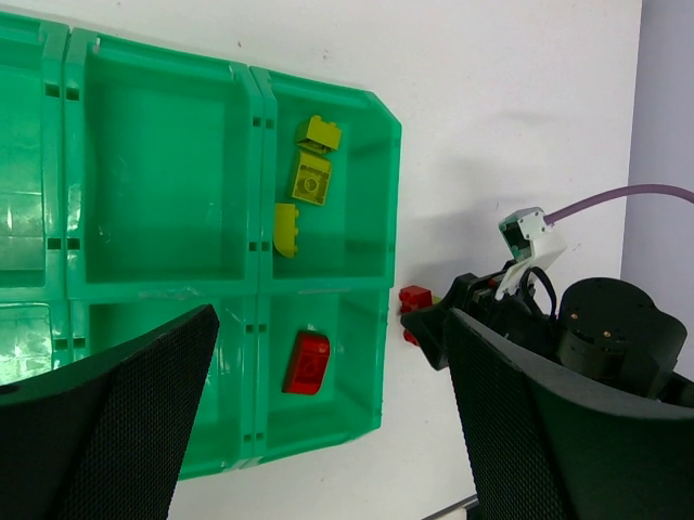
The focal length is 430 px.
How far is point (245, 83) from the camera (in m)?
0.311
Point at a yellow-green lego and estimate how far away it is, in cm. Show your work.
Pixel: (319, 135)
Opposite edges: (299, 127), (338, 143)
Apparent size = sqrt((338 - 299)^2 + (143 - 127)^2) = 42 px
Actual size ≈ 3.7 cm
Distance = focal length * actual size / apparent size = 430 * 3.7 / 42 = 37.9 cm
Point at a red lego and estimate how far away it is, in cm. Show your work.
Pixel: (311, 347)
Opposite edges: (300, 393), (316, 333)
Apparent size = sqrt((316 - 300)^2 + (393 - 333)^2) = 62 px
Actual size ≈ 6.0 cm
Distance = focal length * actual size / apparent size = 430 * 6.0 / 62 = 41.6 cm
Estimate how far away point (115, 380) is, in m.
0.086
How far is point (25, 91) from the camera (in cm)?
30.0
